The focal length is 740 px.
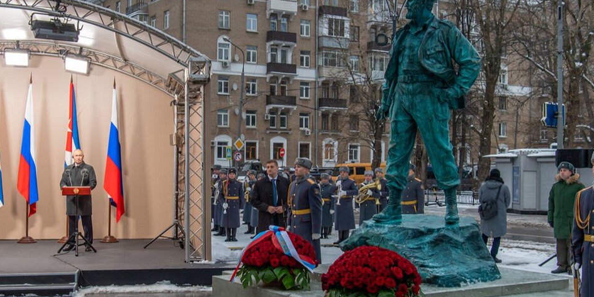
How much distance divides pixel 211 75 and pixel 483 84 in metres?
27.9

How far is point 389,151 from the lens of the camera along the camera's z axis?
861 cm

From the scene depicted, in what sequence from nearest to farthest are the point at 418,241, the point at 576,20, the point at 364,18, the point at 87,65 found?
the point at 418,241
the point at 87,65
the point at 576,20
the point at 364,18

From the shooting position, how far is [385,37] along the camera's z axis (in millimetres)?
19914

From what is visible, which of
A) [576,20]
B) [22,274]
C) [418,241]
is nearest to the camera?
[418,241]

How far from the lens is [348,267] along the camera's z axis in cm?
632

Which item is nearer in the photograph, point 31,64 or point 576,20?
point 31,64

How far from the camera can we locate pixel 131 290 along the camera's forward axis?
1066 cm

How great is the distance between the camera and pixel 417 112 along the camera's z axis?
8232 mm

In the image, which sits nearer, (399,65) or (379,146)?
(399,65)

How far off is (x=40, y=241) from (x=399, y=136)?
9425 mm

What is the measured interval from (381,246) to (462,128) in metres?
36.4

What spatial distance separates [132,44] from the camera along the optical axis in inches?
545

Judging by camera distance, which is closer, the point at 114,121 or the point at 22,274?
the point at 22,274

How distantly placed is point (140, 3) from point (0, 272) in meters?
44.4

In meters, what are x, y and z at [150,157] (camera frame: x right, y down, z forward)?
(-3.14, 0.20, 15.65)

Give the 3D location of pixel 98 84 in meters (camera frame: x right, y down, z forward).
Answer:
(-4.24, -1.38, 15.59)

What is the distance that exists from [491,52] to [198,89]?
1879cm

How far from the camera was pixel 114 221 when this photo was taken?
1555 centimetres

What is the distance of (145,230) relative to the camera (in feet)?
51.4

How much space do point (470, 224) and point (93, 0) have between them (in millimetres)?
54967

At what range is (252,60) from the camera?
169ft

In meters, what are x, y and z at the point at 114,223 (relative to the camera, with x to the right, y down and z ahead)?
(-3.88, 1.58, 15.53)
